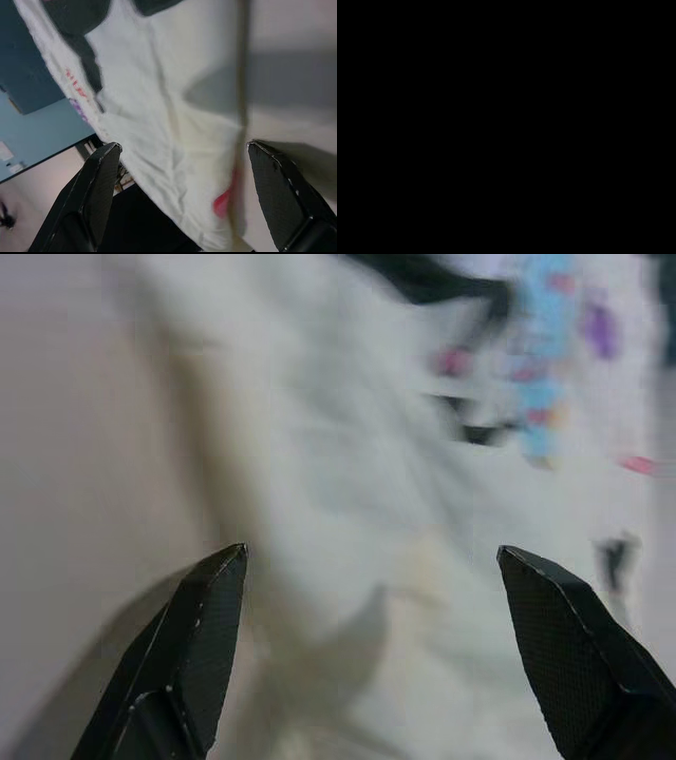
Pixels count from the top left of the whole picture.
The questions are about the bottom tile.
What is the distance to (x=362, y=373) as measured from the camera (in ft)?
0.405

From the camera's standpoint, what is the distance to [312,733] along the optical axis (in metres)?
0.130

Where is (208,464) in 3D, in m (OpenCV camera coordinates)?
(-0.032, -0.010, 0.105)

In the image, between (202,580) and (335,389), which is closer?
(202,580)

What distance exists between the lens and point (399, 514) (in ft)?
0.429

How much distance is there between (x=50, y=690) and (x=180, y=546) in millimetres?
38

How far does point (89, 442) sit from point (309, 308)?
0.206ft

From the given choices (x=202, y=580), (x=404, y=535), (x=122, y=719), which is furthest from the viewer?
(x=404, y=535)

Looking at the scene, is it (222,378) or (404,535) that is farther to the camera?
(404,535)

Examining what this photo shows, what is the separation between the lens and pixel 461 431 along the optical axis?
0.146 meters

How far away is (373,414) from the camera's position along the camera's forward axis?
0.126 meters

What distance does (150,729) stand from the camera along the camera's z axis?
0.216 feet

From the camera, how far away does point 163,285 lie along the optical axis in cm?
9.4

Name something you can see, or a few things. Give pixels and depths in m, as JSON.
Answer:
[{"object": "blurred blanket", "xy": [422, 465], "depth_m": 0.137}]

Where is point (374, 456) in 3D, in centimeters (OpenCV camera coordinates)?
(1.0, -1.5, 12.6)

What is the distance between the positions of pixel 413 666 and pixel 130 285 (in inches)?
4.94

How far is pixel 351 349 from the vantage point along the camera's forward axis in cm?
12.1

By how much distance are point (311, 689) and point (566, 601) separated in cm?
7.5
